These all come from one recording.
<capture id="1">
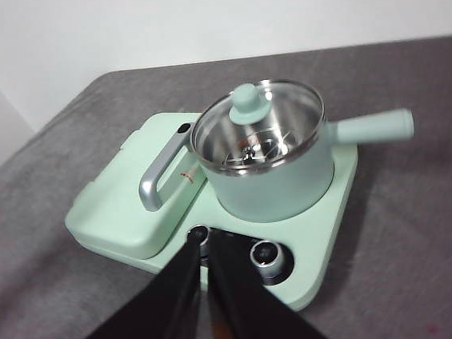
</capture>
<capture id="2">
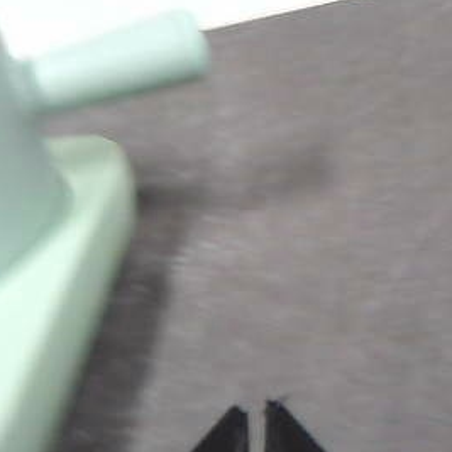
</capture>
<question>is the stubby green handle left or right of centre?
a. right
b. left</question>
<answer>b</answer>
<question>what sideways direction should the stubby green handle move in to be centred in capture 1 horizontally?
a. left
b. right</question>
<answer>a</answer>
